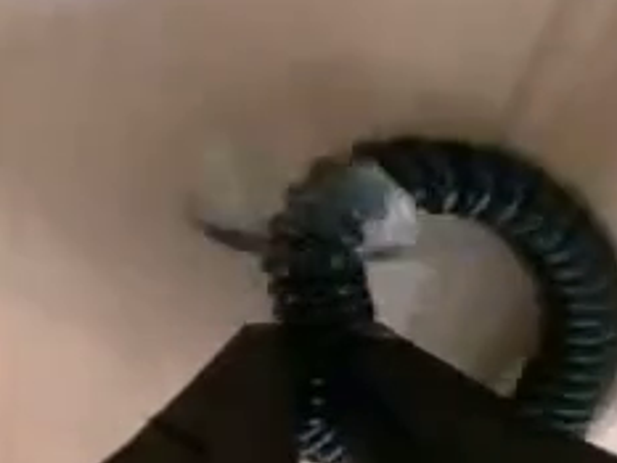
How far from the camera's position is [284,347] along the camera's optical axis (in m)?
0.101

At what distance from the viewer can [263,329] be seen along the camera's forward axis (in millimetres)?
104

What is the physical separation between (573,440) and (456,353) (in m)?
0.037

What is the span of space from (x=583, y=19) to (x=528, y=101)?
1.0cm

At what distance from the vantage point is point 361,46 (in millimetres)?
97

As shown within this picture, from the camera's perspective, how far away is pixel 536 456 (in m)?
0.071

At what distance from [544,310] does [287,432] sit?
45mm

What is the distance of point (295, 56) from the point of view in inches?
3.80

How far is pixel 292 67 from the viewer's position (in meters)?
0.097

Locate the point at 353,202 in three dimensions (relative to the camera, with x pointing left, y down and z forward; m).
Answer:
(-0.005, -0.003, 0.098)

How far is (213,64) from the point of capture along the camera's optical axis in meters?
0.096

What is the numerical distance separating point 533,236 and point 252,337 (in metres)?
0.034

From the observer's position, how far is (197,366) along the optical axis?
0.375 ft

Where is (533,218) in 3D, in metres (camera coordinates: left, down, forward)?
(-0.025, -0.001, 0.101)

